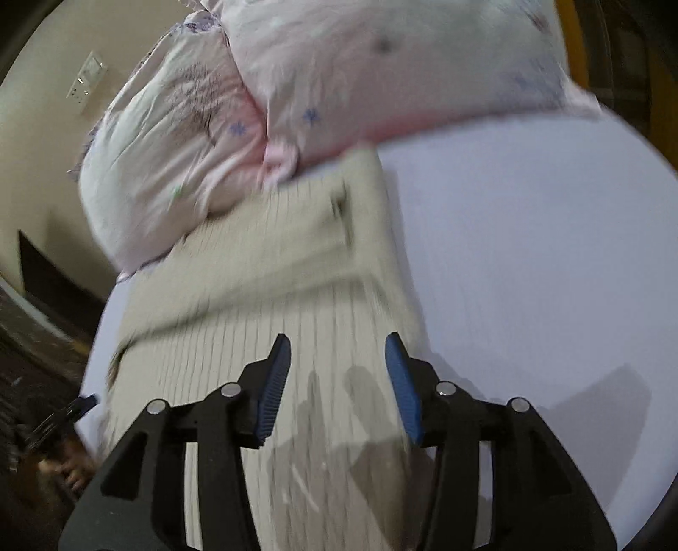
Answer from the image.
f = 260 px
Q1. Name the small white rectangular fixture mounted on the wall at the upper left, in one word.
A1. Outlet

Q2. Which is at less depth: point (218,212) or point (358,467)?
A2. Point (358,467).

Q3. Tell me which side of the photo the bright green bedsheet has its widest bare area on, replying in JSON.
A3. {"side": "right", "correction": "The sheet is not bright green; it is a pale lavender-white."}

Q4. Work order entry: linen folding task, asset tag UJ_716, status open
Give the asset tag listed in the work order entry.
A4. Asset tag UJ_716

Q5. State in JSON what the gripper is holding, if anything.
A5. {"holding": null, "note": "The jaws are open with nothing gripped between them."}

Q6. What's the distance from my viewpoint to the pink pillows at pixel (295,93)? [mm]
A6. 234 mm.

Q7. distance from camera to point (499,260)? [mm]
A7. 153 mm.

